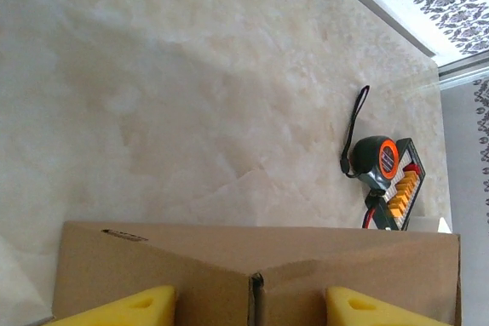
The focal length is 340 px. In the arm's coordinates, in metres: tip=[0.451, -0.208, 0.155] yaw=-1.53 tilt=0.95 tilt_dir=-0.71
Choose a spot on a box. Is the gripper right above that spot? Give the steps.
Box: at (251, 284)
Spot straight below the gripper: (250, 305)
Offset right in the image: about -0.013 m
Offset up in the image: about 0.008 m
Image right, in the arm's axes = (cos(yaw), sin(yaw)) = (cos(-1.53), sin(-1.53)) = (0.041, -0.999)
Image up, in the arm's axes = (-sin(yaw), cos(yaw)) = (0.999, 0.041)
Move = offset right * image right + offset up * image up = -0.013 * (0.041, -0.999) + 0.008 * (0.999, 0.041) = (0.007, 0.013) m
Goal = tip + move = (0.451, -0.208) + (0.007, 0.013) = (0.458, -0.195) m
Length of the move = sqrt(0.007^2 + 0.013^2) = 0.015 m
Lined up (within 0.02 m)? 0.015 < 0.02, so yes
